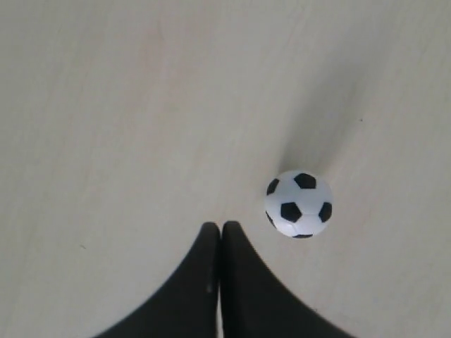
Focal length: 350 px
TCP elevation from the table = 77 mm
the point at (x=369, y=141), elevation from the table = 0 mm
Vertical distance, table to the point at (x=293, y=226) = 35 mm
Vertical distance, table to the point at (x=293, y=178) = 27 mm
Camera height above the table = 190 mm
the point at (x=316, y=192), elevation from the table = 33 mm
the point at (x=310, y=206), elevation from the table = 36 mm
